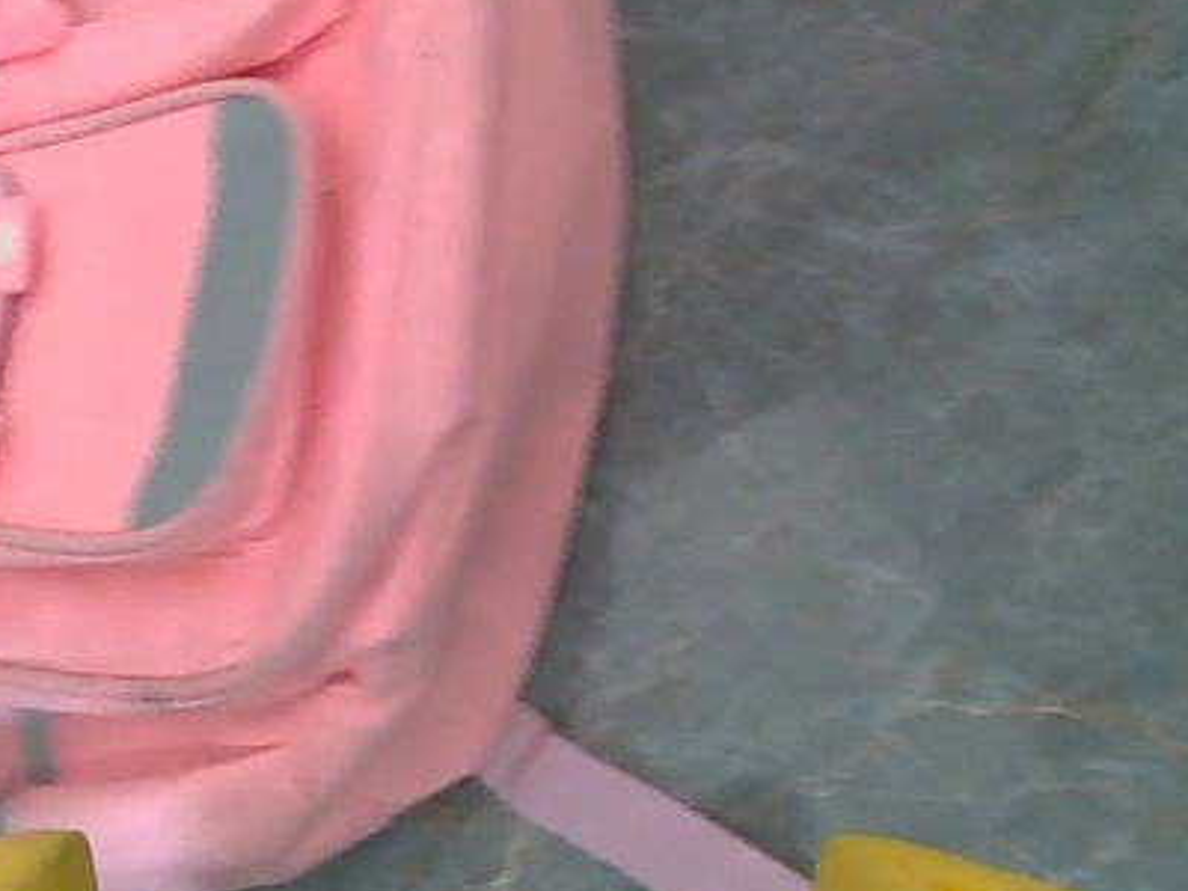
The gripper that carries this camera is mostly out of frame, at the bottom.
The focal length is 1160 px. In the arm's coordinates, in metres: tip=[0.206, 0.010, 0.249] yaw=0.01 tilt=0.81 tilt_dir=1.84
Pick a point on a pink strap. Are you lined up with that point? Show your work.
Pink strap: at (648, 833)
Spot straight below the gripper: (681, 851)
Gap right in the picture ≈ -0.008 m
Gap up in the picture ≈ 0.005 m
Picture right, in the arm's axes = (cos(yaw), sin(yaw)) = (cos(0.01), sin(0.01)) = (1.000, 0.010)
Picture up, in the arm's axes = (-sin(yaw), cos(yaw)) = (-0.010, 1.000)
Move = gap right × picture right + gap up × picture up = -0.008 × (1.000, 0.010) + 0.005 × (-0.010, 1.000) = (-0.008, 0.005) m
Goal = tip + move = (0.206, 0.010) + (-0.008, 0.005) = (0.198, 0.015) m
Length of the move = √((-0.008)² + 0.005²) = 0.009 m
Lined up (within 0.02 m)? 0.009 < 0.02, so yes
